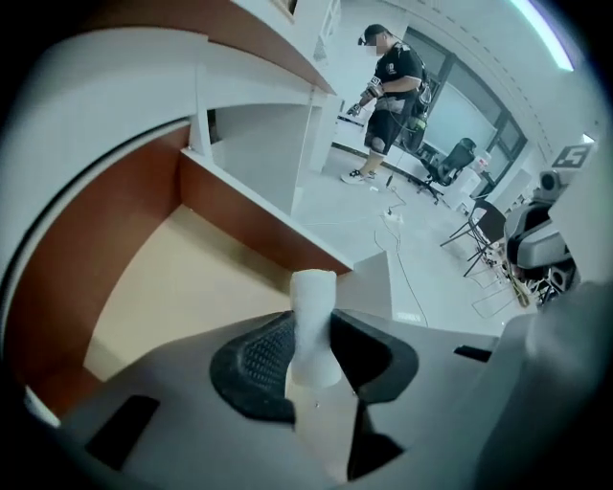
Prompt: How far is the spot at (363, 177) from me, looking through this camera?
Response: about 61.5 in

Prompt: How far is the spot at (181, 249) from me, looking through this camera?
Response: about 6.6 in

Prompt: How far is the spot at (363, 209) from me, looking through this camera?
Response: about 47.9 in

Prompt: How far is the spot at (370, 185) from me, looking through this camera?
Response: about 62.3 in

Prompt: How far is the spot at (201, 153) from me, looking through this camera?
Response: about 5.2 in

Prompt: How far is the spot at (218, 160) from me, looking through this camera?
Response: about 24.2 in

